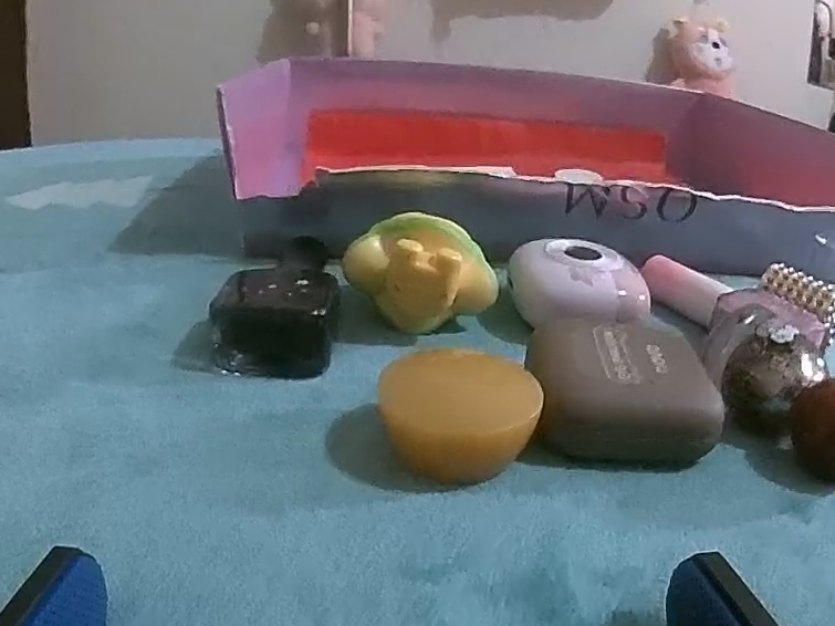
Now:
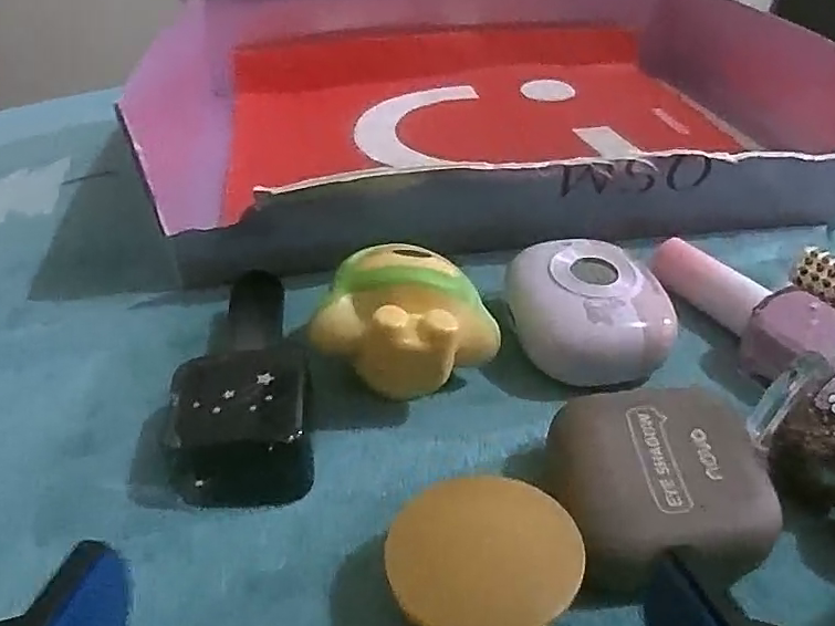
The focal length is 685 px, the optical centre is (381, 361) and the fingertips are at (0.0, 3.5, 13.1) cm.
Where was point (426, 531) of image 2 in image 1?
[412, 371]
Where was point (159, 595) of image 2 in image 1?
[185, 417]
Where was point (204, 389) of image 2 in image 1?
[251, 283]
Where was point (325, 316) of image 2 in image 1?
[358, 248]
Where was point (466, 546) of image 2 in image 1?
[443, 382]
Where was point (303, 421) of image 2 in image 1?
[328, 311]
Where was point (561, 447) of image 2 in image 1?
[535, 348]
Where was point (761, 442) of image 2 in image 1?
[712, 370]
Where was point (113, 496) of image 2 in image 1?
[159, 361]
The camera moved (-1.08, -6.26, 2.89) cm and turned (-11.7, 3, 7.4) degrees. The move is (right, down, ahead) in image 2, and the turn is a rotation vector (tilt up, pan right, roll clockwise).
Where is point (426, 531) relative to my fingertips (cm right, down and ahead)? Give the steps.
In image 1: (412, 371)
Lens distortion: small
With the camera's turn undone = (412, 371) rotated by (11.7, -3, -7.4) degrees = (368, 228)
Shift in y = 228 - 531 = -303 px
Pixels from centre = 228 - 361 = -133 px
Depth = (focal length × move down - pixels from centre × move ahead) / shift = (685 × (-6.26) - (-133) × 2.89) / (-303) = (-4288.1 - (-384.37)) / (-303) = -3903.73 / (-303) = 12.9 cm
Right of the camera = (x - centre x) × depth / focal length = (426 - 381) × 12.9 / 685 = 0.8 cm
Down from the camera = (y - centre y) × depth / focal length = (531 - 361) × 12.9 / 685 = 3.2 cm
From the fingertips = (right, down, depth) - fingertips = (0.8, 3.2, 12.9) - (0.0, 3.5, 13.1) = (0.8, -0.3, -0.2) cm
Between the fingers? yes
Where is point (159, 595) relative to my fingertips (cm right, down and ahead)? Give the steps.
In image 1: (185, 417)
Lens distortion: significant, but it mostly cancels in the depth
With the camera's turn undone = (185, 417) rotated by (11.7, -3, -7.4) degrees = (145, 304)
Shift in y = 304 - 595 = -291 px
Pixels from centre = 304 - 361 = -57 px
Depth = (focal length × move down - pixels from centre × move ahead) / shift = (685 × (-6.26) - (-57) × 2.89) / (-291) = (-4288.1 - (-164.73)) / (-291) = -4123.37 / (-291) = 14.2 cm
Right of the camera ≈ -5.0 cm
Down from the camera ≈ 5.3 cm
From the fingertips = (right, down, depth) - fingertips = (-5.0, 5.3, 14.2) - (0.0, 3.5, 13.1) = (-5.0, 1.8, 1.1) cm
Between the fingers? no
